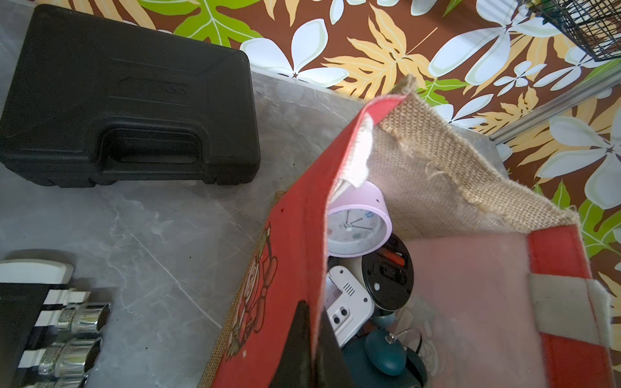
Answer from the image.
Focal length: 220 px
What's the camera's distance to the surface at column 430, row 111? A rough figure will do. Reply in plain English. It's roughly 12 cm from the lens.
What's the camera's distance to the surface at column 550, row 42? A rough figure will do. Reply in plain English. It's roughly 45 cm from the lens.
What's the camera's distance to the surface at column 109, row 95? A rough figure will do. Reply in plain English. It's roughly 23 cm from the lens.
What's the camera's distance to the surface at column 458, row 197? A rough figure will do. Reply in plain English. It's roughly 18 cm from the lens.
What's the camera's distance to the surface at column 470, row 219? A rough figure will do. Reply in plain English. It's roughly 20 cm from the lens.
